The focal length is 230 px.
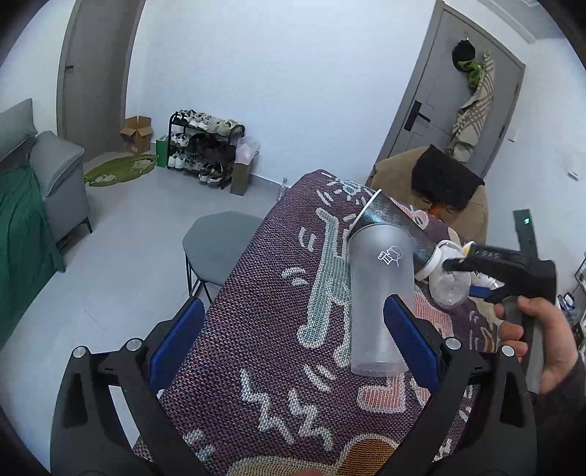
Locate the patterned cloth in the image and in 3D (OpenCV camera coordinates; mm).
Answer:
(256, 348), at (-29, 93, 166)

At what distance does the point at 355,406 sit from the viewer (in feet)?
0.499

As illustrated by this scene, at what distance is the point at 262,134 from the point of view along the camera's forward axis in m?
1.646

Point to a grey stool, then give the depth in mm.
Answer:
[220, 245], 700 mm

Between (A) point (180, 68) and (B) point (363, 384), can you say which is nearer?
(B) point (363, 384)

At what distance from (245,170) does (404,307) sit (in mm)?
1674

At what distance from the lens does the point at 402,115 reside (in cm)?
129.2

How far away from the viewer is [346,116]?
1.419 m

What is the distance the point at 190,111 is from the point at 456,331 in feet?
6.630

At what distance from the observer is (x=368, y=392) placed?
164 mm

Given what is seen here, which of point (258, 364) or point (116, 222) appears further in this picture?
point (116, 222)

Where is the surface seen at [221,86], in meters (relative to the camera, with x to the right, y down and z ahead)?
(-0.580, -1.191, 1.465)

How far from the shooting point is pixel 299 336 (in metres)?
0.195

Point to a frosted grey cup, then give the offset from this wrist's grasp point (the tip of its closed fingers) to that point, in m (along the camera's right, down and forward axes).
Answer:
(379, 293), offset (0.080, 0.020, 0.062)

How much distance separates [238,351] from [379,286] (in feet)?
0.450

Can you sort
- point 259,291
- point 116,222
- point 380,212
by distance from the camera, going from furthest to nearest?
point 116,222, point 380,212, point 259,291

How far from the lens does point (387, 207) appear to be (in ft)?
0.969

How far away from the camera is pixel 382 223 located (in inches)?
9.63

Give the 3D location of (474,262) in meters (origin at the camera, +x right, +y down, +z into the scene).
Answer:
(0.222, 0.034, 0.208)

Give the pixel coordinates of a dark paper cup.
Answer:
(399, 227)

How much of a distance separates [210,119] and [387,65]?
1.367 m
